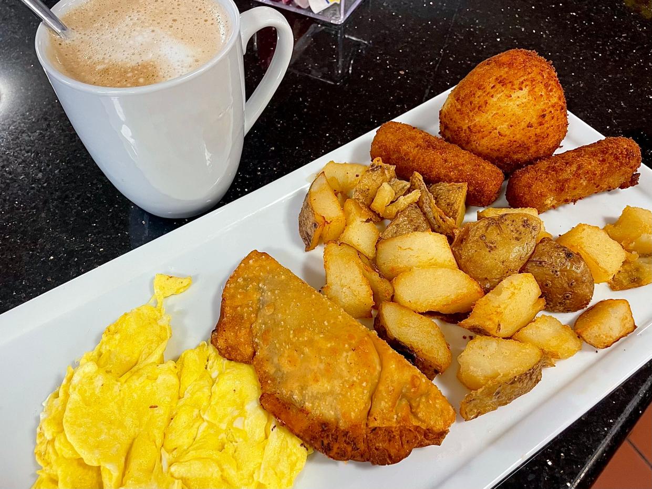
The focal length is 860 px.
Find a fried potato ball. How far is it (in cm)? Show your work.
Position in the image: (507, 110)
Endpoints: (441, 132), (563, 92)
Apparent span = √((563 − 441)² + (132 − 92)²) = 128 px
True span ≈ 7.0 cm
Depth = focal length × true span ÷ apparent span = 860 × 7.0 ÷ 128 = 47.0 cm
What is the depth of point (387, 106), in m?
0.558
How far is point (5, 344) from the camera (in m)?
0.414
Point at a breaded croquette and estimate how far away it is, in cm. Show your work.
Position in the image: (576, 174)
Endpoints: (506, 196), (640, 154)
Apparent span = √((640 − 506)² + (196 − 154)²) = 140 px
True span ≈ 7.6 cm
Depth = focal length × true span ÷ apparent span = 860 × 7.6 ÷ 140 = 46.7 cm
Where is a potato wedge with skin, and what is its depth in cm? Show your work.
Position in the image: (436, 290)
Endpoints: (394, 288), (482, 292)
Apparent span = √((482 − 394)² + (292 − 288)²) = 88 px
True span ≈ 4.3 cm
Depth = focal length × true span ÷ apparent span = 860 × 4.3 ÷ 88 = 42.0 cm
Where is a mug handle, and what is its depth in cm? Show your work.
Position in the image: (276, 62)
Endpoints: (248, 132), (270, 8)
Apparent span = √((270 − 248)² + (132 − 8)²) = 126 px
True span ≈ 6.7 cm
Depth = focal length × true span ÷ apparent span = 860 × 6.7 ÷ 126 = 45.7 cm
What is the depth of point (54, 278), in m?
0.462
